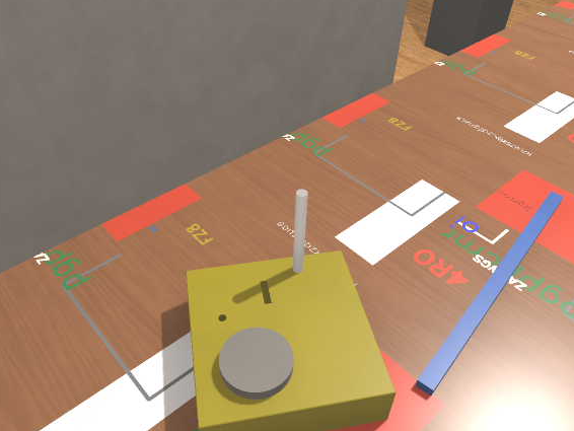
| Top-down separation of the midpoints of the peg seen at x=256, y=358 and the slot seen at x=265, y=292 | 2 inches |
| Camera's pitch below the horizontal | 42° |
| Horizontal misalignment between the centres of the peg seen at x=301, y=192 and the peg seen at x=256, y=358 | 3 inches |
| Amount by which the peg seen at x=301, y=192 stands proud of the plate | 3 inches |
